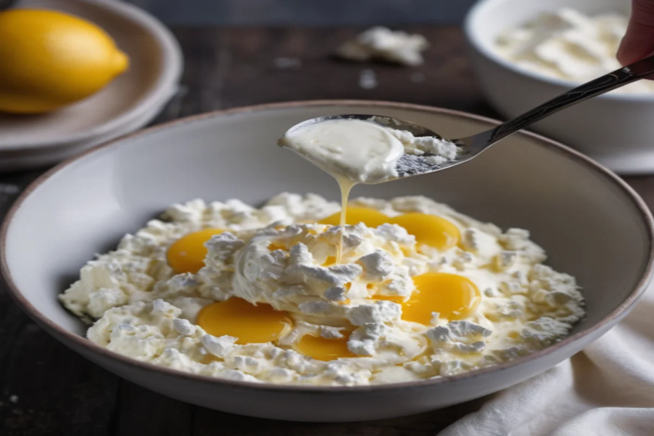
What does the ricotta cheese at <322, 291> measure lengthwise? approx. 18.9 cm
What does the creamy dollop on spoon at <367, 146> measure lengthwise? approx. 6.8 cm
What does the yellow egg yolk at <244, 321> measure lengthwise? approx. 3.4 cm
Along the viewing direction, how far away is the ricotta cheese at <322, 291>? approx. 42.0 cm
